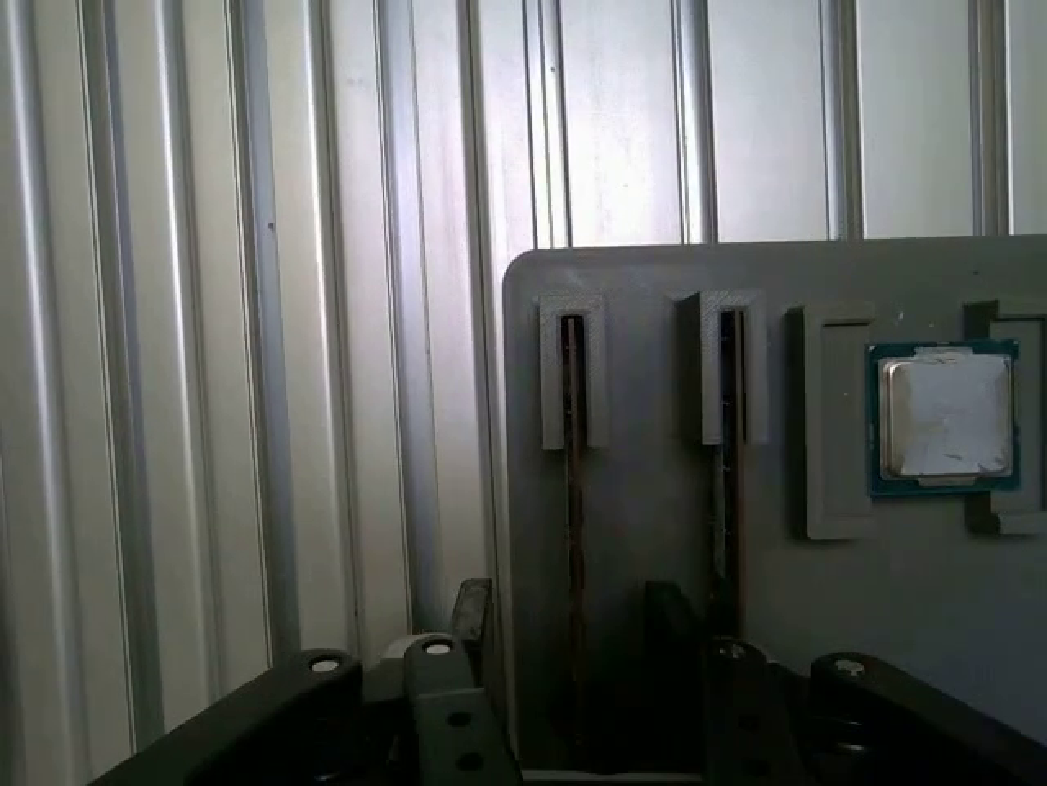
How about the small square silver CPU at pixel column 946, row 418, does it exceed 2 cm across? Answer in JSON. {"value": true}
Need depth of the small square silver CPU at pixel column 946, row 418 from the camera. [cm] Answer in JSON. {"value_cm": 15.3}
